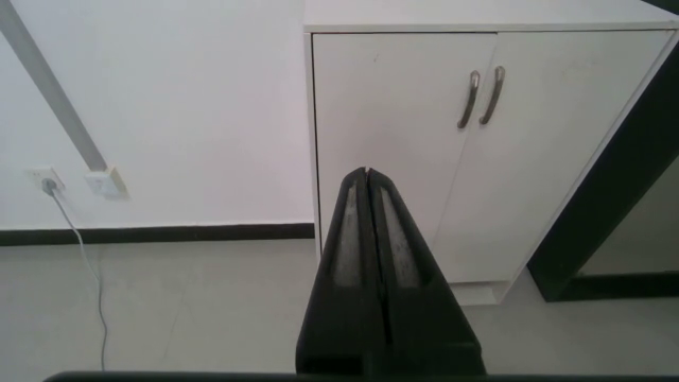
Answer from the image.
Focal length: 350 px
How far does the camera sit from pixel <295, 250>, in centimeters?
105 centimeters.
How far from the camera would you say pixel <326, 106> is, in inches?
19 inches.
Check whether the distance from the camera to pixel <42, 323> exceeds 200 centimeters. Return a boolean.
False
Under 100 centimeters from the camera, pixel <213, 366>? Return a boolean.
True
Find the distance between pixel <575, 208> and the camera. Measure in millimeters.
813 millimeters.
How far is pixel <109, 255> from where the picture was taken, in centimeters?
103 centimeters.
